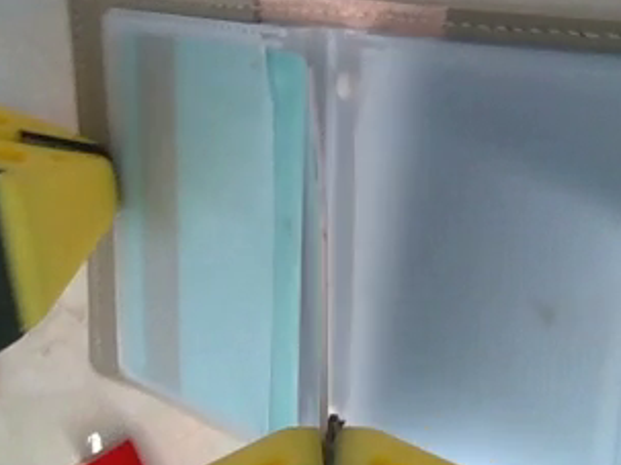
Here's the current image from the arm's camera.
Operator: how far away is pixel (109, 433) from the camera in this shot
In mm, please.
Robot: Pixel (109, 433) sits about 240 mm away.
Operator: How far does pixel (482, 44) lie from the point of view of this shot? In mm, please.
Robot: It's 137 mm away.
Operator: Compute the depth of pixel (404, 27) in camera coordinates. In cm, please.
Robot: Approximately 14.6 cm.
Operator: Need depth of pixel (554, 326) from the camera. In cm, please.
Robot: Around 13.5 cm.
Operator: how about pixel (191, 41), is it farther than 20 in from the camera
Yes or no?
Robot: No
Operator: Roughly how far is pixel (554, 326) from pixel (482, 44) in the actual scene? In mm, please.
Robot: Straight line: 50 mm.
